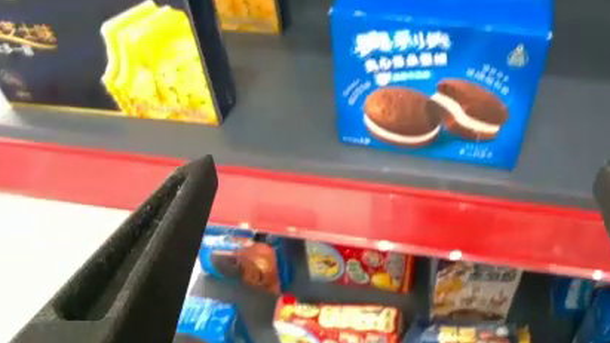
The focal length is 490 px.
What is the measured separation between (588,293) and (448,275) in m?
0.196

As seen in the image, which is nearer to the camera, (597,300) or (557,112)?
(557,112)

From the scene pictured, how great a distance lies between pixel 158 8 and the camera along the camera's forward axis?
0.949 feet

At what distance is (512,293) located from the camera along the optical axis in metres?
0.566

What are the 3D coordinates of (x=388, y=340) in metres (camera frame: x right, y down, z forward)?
(0.098, 0.198, 0.551)

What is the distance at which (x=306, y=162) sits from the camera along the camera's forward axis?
11.82 inches

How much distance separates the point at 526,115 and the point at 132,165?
0.240m

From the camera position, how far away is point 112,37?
31.0 centimetres

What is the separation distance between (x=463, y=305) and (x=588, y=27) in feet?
1.181

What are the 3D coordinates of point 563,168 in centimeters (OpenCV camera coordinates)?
(15.4, -0.2, 27.4)

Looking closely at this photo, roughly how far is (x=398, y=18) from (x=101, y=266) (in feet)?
0.644

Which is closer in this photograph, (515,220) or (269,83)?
(515,220)

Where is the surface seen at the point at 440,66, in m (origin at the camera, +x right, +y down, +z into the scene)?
(0.071, -0.055, 0.251)

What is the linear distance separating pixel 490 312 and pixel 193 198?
22.89 inches

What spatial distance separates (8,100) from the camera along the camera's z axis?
370 mm

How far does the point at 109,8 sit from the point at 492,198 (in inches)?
9.62

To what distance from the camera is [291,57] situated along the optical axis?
15.27 inches

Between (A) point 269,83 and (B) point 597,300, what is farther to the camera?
(B) point 597,300

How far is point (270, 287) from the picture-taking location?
684mm

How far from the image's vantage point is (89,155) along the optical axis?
0.332m

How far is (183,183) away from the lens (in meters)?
0.116

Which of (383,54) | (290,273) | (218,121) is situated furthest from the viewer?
(290,273)

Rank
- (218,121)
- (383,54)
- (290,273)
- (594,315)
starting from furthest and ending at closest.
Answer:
1. (290,273)
2. (594,315)
3. (218,121)
4. (383,54)
